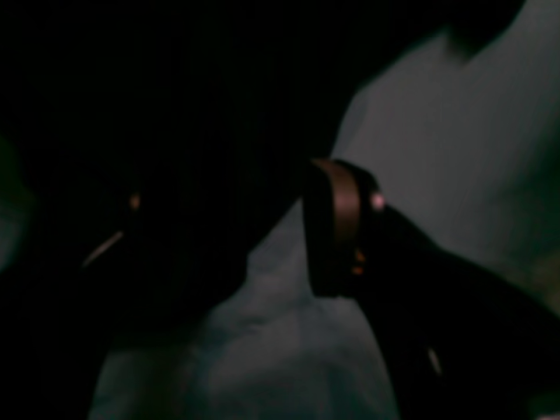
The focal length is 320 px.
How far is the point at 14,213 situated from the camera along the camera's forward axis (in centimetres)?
17.4

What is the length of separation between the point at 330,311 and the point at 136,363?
12.6 centimetres

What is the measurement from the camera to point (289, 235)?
0.173 metres

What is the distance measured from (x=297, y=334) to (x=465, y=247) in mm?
102

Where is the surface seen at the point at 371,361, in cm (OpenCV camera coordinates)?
(5.2, 8.7, 18.6)

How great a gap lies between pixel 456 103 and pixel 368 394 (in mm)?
167

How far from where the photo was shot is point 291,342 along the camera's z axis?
0.609ft

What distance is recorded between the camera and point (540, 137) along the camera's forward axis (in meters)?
0.165

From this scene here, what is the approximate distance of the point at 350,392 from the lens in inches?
7.44

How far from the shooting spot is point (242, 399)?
192 millimetres

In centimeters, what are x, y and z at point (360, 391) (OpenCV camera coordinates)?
(4.7, 10.7, 18.9)

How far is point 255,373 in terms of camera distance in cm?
19.0

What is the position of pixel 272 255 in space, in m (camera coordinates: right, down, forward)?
(-0.005, 0.025, 0.176)

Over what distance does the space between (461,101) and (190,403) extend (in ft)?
0.754

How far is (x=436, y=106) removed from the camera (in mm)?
165

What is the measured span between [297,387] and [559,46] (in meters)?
0.221

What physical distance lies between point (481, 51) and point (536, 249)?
0.341 feet

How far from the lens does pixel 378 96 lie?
6.53 inches
